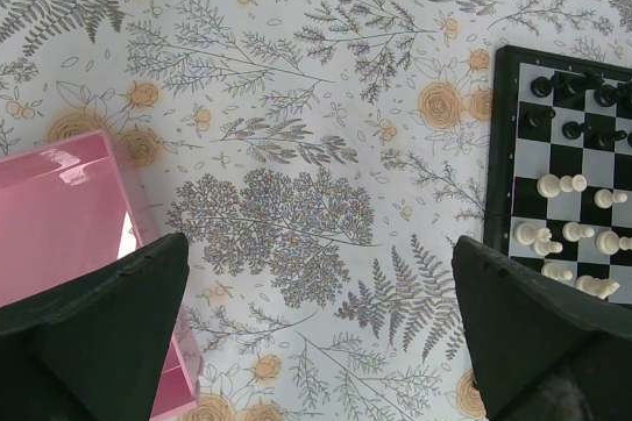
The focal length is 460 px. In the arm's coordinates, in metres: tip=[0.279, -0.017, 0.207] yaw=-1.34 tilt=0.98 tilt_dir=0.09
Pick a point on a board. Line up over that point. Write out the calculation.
Board: at (505, 154)
Going straight down, the gripper lands at: (267, 237)
Offset right in the picture ≈ 0.190 m
Offset up in the picture ≈ 0.069 m
Picture right, in the arm's axes = (cos(yaw), sin(yaw)) = (cos(-1.34), sin(-1.34)) = (0.229, -0.973)
Picture up, in the arm's axes = (-sin(yaw), cos(yaw)) = (0.973, 0.229)
Move = offset right * picture right + offset up * picture up = 0.190 * (0.229, -0.973) + 0.069 * (0.973, 0.229) = (0.111, -0.169) m
Target = tip + move = (0.279, -0.017) + (0.111, -0.169) = (0.390, -0.186) m
Distance to move = sqrt(0.111^2 + (-0.169)^2) = 0.202 m
Lined up already (within 0.02 m)? 0.202 >= 0.02, so no
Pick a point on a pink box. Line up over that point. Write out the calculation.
Pink box: at (42, 234)
Going straight down, the gripper lands at: (267, 237)
Offset right in the picture ≈ -0.155 m
Offset up in the picture ≈ -0.001 m
Picture right, in the arm's axes = (cos(yaw), sin(yaw)) = (cos(-1.34), sin(-1.34)) = (0.229, -0.973)
Picture up, in the arm's axes = (-sin(yaw), cos(yaw)) = (0.973, 0.229)
Move = offset right * picture right + offset up * picture up = -0.155 * (0.229, -0.973) + (-0.001) * (0.973, 0.229) = (-0.036, 0.151) m
Target = tip + move = (0.279, -0.017) + (-0.036, 0.151) = (0.243, 0.134) m
Distance to move = sqrt((-0.036)^2 + 0.151^2) = 0.155 m
Lined up already (within 0.02 m)? 0.155 >= 0.02, so no
